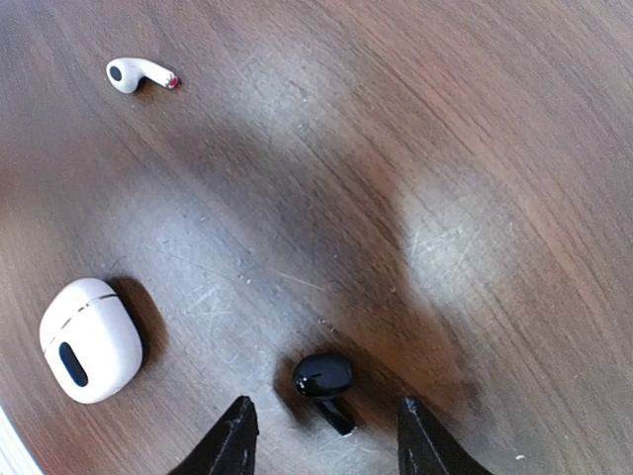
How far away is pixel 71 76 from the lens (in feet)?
0.42

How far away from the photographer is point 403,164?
0.318 feet

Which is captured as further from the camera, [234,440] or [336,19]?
[336,19]

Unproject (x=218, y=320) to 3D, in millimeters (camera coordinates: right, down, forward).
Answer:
(-35, 29, 109)

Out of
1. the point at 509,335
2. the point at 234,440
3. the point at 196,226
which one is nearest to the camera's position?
the point at 234,440

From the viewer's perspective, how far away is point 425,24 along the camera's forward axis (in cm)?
9.5

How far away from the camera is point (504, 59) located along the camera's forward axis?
0.09 m

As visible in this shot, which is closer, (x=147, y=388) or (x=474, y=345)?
(x=474, y=345)

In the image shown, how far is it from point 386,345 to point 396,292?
1.7 cm

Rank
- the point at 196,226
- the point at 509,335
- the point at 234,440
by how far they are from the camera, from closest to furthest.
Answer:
the point at 234,440 < the point at 509,335 < the point at 196,226

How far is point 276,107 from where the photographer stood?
0.10m

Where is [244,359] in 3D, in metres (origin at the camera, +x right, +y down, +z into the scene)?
(-0.026, 0.042, 0.107)

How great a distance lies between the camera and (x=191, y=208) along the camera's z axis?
0.364ft

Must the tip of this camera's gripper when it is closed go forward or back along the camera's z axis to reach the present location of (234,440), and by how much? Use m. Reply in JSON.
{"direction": "back", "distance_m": 0.022}

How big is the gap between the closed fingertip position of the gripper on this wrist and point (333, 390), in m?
0.009

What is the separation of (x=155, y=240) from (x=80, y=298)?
3.7 cm

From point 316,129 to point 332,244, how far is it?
0.04m

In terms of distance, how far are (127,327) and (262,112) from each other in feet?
0.30

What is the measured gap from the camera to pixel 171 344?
0.371ft

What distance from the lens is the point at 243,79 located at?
107mm

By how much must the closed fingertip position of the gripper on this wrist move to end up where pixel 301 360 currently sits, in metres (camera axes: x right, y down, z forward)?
(-0.008, -0.016, 0.007)

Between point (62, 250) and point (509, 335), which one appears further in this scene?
point (62, 250)

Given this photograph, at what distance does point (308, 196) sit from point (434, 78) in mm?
56

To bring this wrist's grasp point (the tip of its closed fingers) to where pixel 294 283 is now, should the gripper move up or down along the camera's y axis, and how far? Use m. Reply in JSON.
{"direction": "up", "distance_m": 0.040}

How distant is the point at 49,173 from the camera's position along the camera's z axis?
0.13 meters

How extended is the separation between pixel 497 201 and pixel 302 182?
6.0 centimetres

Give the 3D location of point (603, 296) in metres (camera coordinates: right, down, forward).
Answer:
(0.094, 0.020, 0.083)
